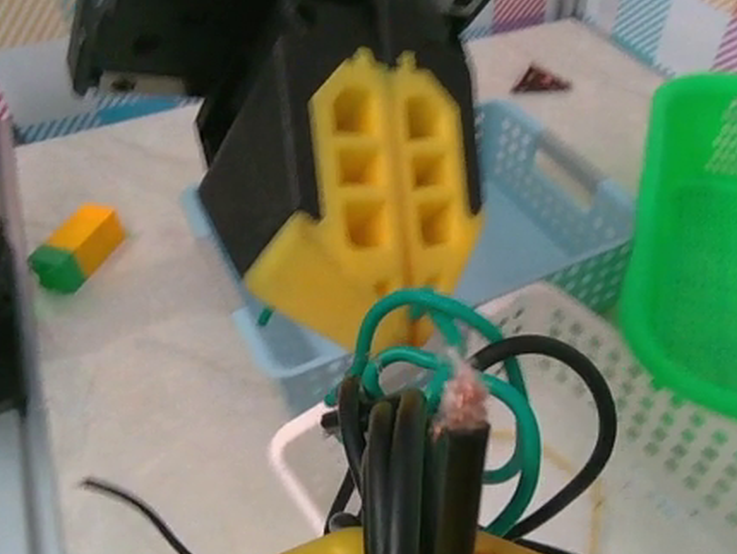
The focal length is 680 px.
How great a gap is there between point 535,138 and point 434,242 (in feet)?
1.43

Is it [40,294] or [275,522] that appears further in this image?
[40,294]

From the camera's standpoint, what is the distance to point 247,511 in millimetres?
415

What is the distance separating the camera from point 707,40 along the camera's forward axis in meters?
0.76

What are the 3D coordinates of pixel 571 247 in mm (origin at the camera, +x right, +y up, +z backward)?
(169, 24, -555)

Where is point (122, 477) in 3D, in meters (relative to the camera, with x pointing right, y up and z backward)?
(-0.160, -0.131, -0.437)

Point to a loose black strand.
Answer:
(160,523)

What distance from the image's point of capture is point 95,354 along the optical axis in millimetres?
514

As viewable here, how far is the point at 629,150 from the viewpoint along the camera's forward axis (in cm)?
68.0

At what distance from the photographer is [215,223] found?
17.1cm

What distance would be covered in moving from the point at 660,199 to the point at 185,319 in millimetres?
369

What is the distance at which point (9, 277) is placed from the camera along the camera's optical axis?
21.79 inches

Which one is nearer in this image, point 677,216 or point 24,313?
point 24,313

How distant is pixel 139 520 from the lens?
414 millimetres

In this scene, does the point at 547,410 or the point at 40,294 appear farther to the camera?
the point at 40,294

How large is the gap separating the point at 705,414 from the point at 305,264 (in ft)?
1.00

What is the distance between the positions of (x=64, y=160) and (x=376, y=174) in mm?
645

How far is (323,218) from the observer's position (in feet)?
0.45
